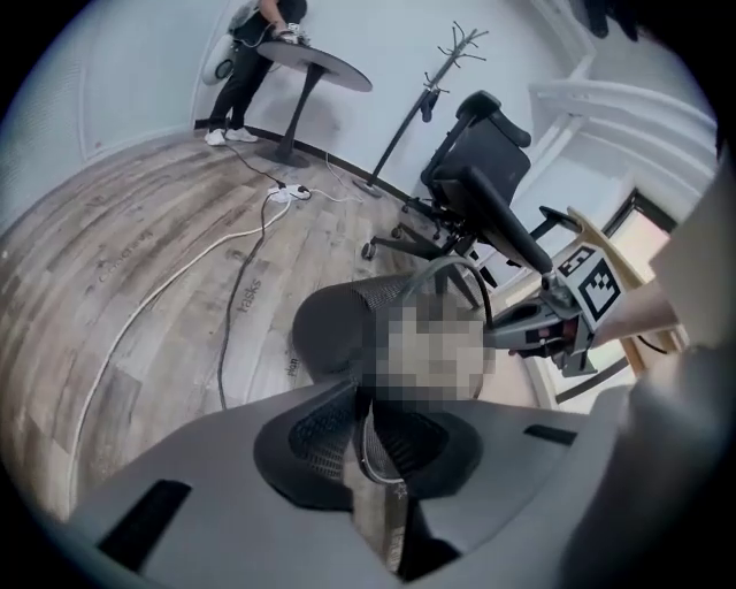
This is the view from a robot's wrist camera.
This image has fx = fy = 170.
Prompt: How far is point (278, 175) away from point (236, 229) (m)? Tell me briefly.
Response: The real-world distance between point (278, 175) and point (236, 229) is approximately 0.624 meters.

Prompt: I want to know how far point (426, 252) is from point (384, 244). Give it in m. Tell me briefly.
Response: From point (426, 252) to point (384, 244) it is 0.201 meters.

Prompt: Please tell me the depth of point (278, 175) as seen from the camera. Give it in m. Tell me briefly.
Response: In camera coordinates, point (278, 175) has a depth of 0.830 meters.

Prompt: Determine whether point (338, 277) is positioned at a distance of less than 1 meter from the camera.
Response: Yes

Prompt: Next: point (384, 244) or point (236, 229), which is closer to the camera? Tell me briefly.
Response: Point (384, 244) and point (236, 229) differ in depth, and the closer of them is point (236, 229).

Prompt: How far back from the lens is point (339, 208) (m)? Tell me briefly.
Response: Point (339, 208) is at a depth of 0.902 meters.

